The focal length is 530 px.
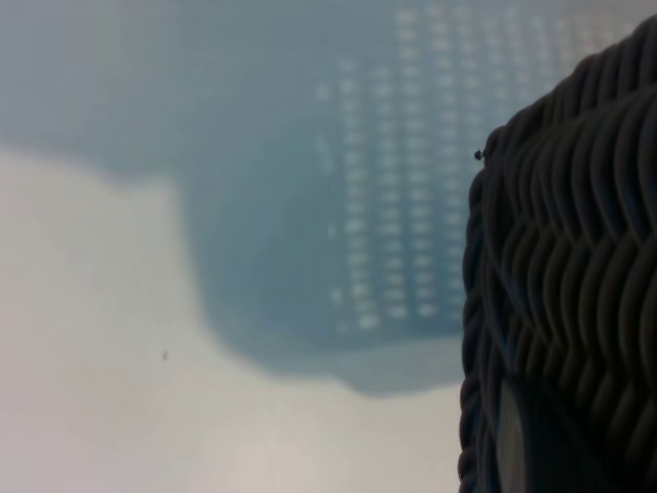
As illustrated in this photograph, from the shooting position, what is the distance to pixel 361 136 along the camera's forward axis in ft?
0.629

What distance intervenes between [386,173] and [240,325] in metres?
0.076

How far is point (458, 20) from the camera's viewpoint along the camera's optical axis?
0.201 meters

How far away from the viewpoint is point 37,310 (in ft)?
0.541

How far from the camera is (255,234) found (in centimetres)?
18.4

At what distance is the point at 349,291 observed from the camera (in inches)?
7.69

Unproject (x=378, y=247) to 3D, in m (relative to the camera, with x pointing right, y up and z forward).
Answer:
(0.016, -0.005, 0.197)

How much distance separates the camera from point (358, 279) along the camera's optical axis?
19.6cm

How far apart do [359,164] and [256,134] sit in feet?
0.127

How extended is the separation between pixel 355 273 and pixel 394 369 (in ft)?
0.135

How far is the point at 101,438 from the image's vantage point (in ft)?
0.570

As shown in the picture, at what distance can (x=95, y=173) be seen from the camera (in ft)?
0.550

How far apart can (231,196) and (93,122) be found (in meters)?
0.048

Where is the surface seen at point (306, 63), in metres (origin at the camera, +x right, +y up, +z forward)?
(-0.010, 0.059, 0.185)

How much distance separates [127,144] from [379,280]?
0.099 m

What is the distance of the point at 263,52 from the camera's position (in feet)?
0.593

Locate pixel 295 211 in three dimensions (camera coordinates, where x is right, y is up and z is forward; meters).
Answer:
(-0.014, 0.008, 0.187)

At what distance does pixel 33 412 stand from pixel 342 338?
10.3 cm
